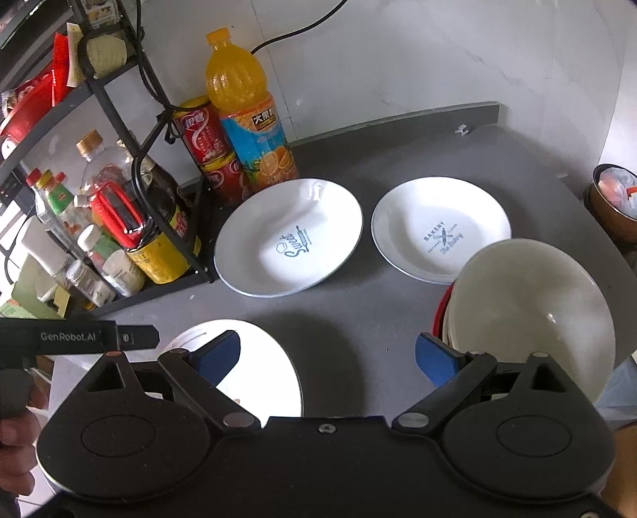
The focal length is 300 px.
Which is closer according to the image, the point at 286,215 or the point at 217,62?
the point at 217,62

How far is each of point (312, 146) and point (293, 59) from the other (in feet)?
0.492

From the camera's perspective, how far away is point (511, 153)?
0.415m

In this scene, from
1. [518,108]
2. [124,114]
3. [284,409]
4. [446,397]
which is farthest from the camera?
[518,108]

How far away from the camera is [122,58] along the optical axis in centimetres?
23.1

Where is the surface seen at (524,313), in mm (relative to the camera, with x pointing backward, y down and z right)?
(-230, 43, 181)

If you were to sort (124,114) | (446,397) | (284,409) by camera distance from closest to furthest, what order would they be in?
(446,397)
(284,409)
(124,114)

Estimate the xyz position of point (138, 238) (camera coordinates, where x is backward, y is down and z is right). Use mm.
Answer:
(-323, -36, -239)

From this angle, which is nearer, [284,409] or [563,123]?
[284,409]

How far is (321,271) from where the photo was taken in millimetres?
344

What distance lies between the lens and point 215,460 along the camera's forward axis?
0.144 ft

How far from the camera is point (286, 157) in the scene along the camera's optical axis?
0.414 meters

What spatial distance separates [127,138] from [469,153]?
1.619 feet

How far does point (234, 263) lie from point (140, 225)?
133 mm

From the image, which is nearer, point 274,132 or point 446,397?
point 446,397

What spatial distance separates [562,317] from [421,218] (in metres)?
0.210

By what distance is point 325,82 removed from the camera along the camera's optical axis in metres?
0.396

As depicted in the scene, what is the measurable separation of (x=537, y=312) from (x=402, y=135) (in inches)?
14.83

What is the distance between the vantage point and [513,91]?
432 mm

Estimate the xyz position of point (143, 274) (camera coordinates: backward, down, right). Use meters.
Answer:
(-0.406, 0.012, -0.289)

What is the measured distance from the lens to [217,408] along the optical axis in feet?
0.198

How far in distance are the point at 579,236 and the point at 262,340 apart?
41.8 cm

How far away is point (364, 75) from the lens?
1.300ft
